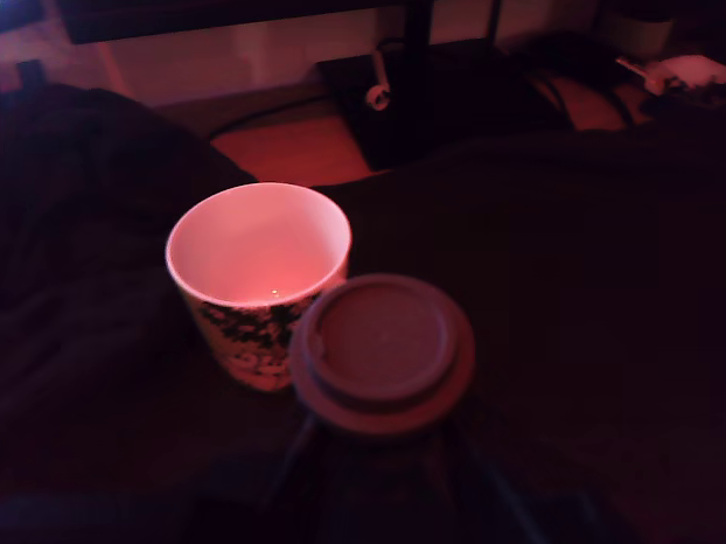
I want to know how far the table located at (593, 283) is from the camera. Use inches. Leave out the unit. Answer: 12.5
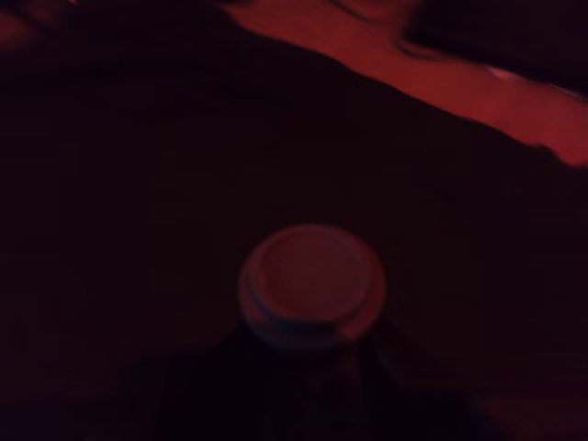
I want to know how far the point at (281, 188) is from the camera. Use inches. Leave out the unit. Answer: 9.4
